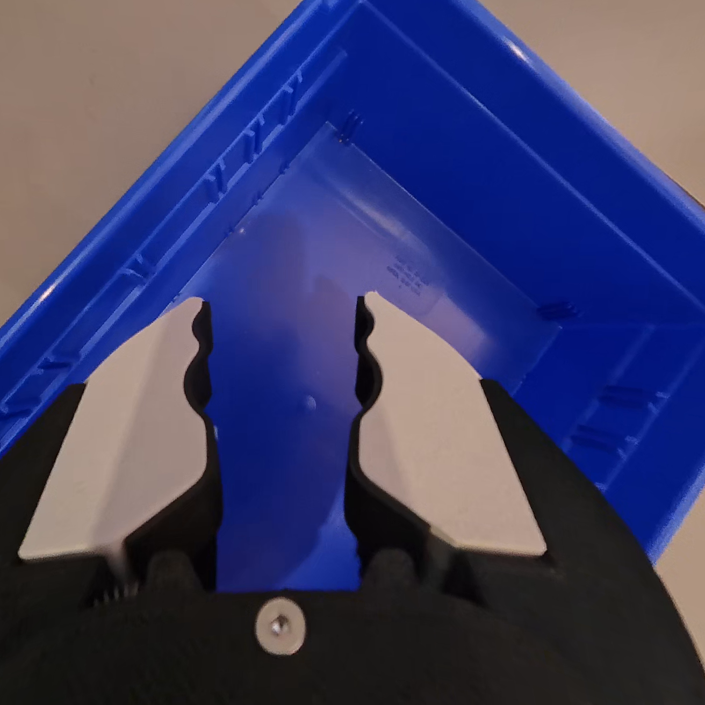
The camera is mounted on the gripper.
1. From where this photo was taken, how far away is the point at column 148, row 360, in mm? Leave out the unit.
94
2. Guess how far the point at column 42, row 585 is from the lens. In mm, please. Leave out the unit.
54
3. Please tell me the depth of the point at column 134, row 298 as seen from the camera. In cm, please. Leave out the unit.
16.6
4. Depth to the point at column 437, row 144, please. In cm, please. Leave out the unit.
20.7
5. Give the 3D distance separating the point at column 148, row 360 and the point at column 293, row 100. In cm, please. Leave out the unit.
13.0
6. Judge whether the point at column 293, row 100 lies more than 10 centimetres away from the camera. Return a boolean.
True
